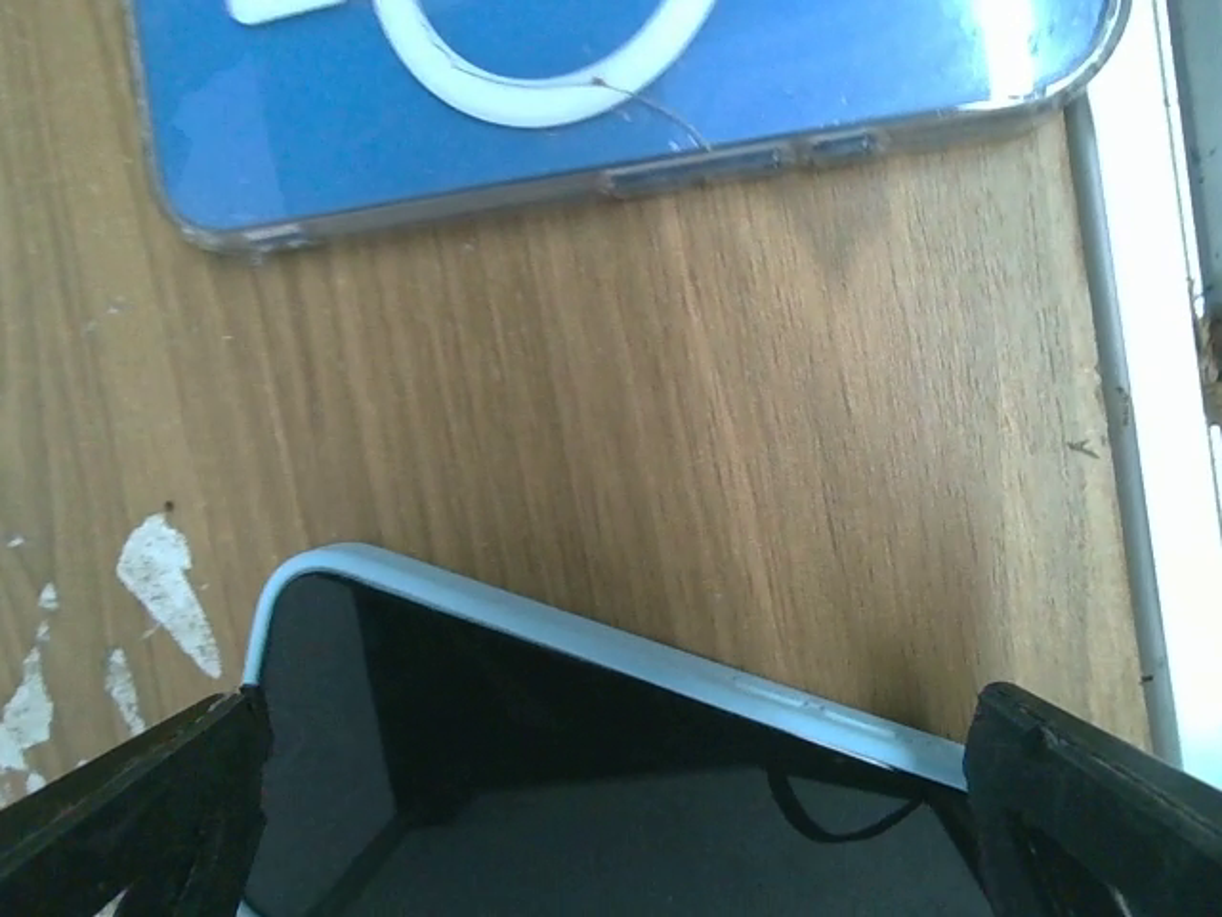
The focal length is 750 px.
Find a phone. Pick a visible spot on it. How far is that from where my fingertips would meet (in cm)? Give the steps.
Where the fingertips would meet: at (614, 735), depth ≈ 9.5 cm
Phone: at (308, 119), depth ≈ 12.2 cm
Forward = object depth − fingertip depth = 12.2 − 9.5 = 2.7 cm
Right of the fingertips ≈ -5.0 cm
Down from the fingertips ≈ -9.1 cm
Distance = √(forward² + right² + down²) = √(2.7² + (-5.0)² + (-9.1)²) = 10.7 cm
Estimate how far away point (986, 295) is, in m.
0.110
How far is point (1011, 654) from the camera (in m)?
0.116
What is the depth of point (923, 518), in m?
0.116
